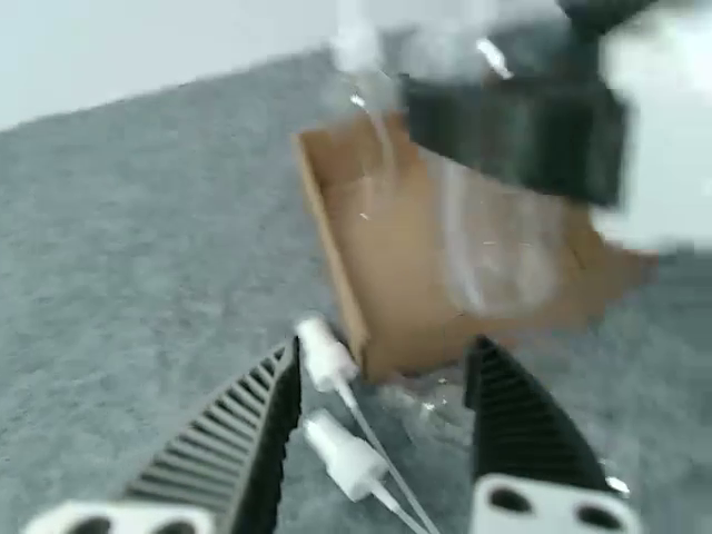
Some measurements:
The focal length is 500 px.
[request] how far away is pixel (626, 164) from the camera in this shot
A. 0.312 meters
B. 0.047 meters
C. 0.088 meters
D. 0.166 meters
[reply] C
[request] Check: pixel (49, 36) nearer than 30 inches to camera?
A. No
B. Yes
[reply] B
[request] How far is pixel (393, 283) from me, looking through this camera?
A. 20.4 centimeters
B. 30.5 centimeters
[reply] B
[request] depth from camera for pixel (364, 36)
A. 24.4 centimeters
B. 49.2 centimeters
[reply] A
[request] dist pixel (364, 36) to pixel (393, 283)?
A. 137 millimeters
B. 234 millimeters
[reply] A
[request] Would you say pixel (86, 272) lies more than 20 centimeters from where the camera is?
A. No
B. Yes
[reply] B
